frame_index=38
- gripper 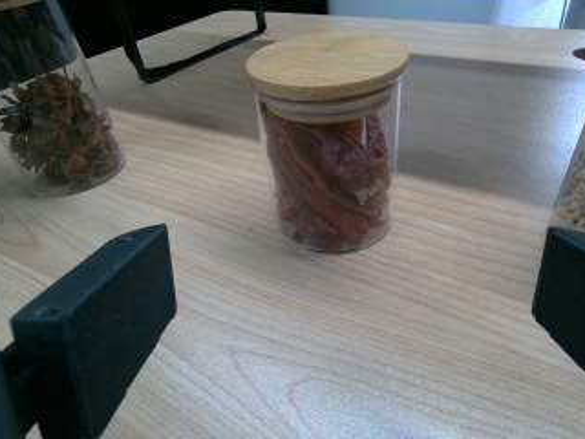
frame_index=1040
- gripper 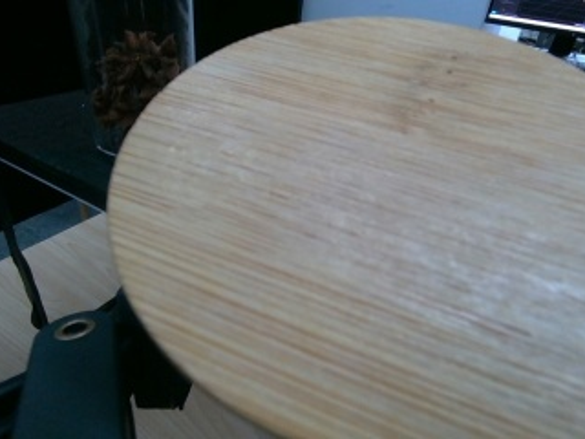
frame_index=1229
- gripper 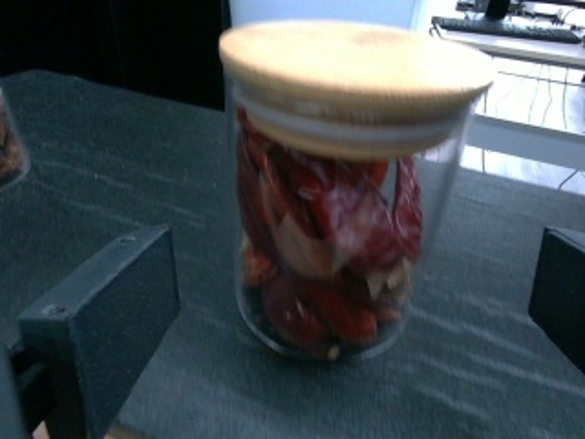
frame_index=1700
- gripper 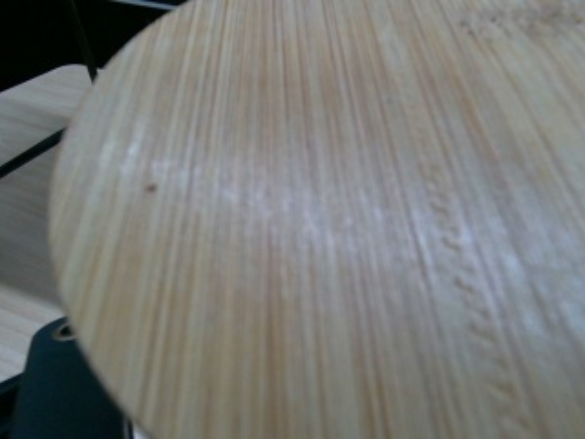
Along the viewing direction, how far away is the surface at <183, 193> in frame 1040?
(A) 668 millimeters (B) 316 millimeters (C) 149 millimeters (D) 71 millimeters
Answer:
(D)
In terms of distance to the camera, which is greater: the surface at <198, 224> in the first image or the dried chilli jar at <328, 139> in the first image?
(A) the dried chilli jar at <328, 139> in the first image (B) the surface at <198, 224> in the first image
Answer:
(B)
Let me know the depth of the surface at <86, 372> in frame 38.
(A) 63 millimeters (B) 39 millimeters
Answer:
(A)
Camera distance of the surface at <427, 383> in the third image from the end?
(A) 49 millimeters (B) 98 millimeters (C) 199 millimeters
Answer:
(A)
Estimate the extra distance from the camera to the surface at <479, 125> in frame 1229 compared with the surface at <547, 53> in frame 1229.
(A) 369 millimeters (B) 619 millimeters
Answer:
(B)
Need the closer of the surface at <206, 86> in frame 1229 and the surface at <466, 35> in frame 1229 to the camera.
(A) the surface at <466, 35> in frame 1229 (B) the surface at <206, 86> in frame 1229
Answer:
(A)
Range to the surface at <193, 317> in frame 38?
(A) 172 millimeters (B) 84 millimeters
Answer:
(A)
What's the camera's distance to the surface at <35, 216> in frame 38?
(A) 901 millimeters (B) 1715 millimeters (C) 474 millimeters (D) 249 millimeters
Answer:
(D)
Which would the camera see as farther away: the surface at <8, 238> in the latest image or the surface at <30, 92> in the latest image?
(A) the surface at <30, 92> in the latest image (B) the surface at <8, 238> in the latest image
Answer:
(A)
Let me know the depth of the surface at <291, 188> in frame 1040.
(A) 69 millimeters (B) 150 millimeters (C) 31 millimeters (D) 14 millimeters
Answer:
(A)
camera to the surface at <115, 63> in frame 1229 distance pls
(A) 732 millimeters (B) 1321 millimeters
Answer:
(B)
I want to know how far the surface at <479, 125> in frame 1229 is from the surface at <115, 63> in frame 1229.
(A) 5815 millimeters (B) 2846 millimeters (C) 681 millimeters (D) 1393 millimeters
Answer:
(D)
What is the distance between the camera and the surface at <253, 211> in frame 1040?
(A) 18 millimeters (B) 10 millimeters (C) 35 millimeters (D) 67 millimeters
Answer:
(D)
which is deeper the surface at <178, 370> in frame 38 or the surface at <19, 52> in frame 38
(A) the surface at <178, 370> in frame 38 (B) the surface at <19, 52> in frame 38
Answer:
(B)
